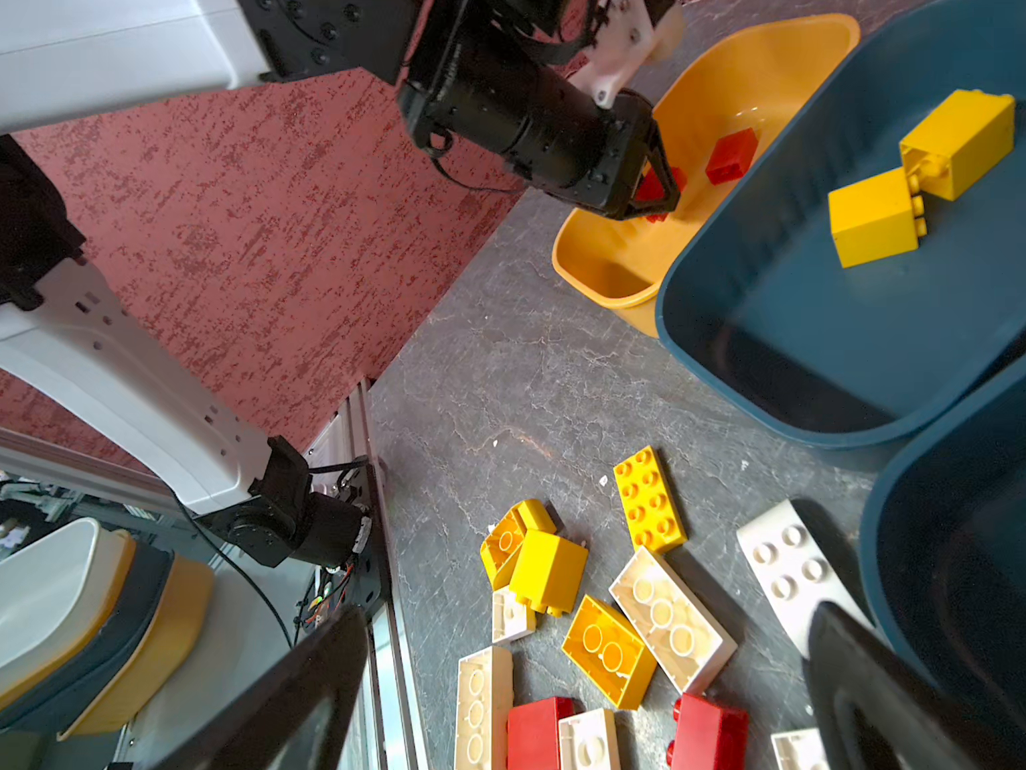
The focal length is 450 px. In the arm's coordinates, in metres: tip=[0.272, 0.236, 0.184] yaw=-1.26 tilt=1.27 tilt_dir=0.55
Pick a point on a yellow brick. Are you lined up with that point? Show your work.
Yellow brick: pixel (964, 137)
Where the gripper would land, going straight down: (809, 717)
Error right in the picture ≈ 0.168 m
Error up in the picture ≈ 0.222 m
Picture right, in the arm's axes = (cos(yaw), sin(yaw)) = (cos(-1.26), sin(-1.26)) = (0.306, -0.952)
Picture up, in the arm's axes = (-sin(yaw), cos(yaw)) = (0.952, 0.306)
Move = error right × picture right + error up × picture up = 0.168 × (0.306, -0.952) + 0.222 × (0.952, 0.306) = (0.263, -0.092) m
Goal = tip + move = (0.272, 0.236) + (0.263, -0.092) = (0.535, 0.144) m
Length of the move = √(0.263² + (-0.092)²) = 0.279 m
Lined up (within 0.02 m)? 0.279 ≥ 0.02, so no
